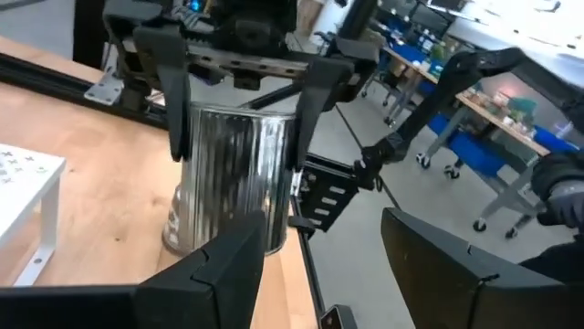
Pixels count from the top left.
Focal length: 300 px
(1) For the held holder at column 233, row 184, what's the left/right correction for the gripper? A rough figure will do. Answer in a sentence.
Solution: Measured left/right from the fingertips, the held holder sits 46 millimeters left.
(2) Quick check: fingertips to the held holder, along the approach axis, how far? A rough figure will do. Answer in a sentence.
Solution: Depth-wise, along the approach, the held holder lies in front of the fingers by 61 millimeters.
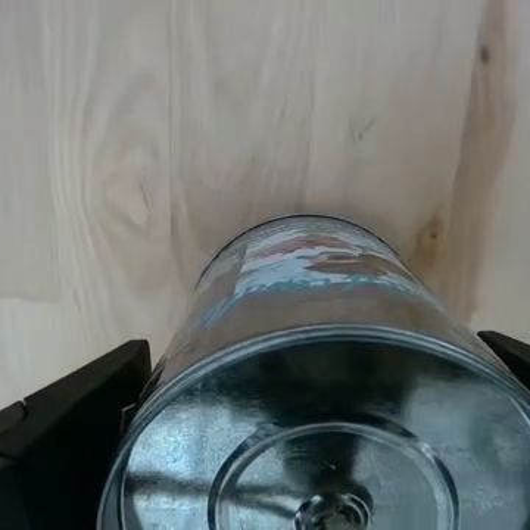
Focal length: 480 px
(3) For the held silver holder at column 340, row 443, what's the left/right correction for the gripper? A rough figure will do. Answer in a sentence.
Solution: Measured left/right from the fingertips, the held silver holder at column 340, row 443 sits 1 millimeter right.
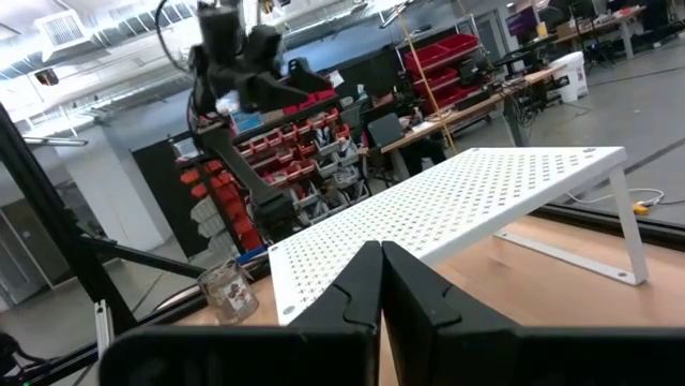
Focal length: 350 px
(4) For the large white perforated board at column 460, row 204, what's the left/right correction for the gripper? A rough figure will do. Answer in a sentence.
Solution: Measured left/right from the fingertips, the large white perforated board at column 460, row 204 sits 98 millimeters right.
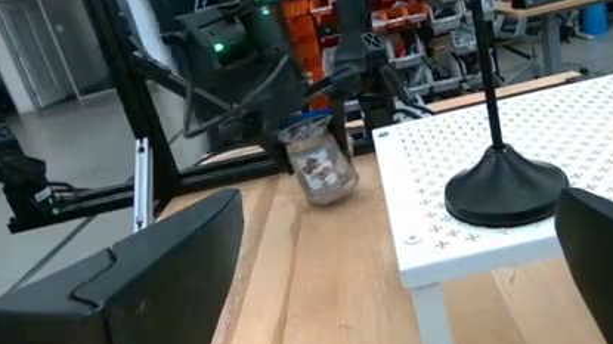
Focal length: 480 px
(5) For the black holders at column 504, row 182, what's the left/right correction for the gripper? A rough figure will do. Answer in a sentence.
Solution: Measured left/right from the fingertips, the black holders at column 504, row 182 sit 70 millimeters right.
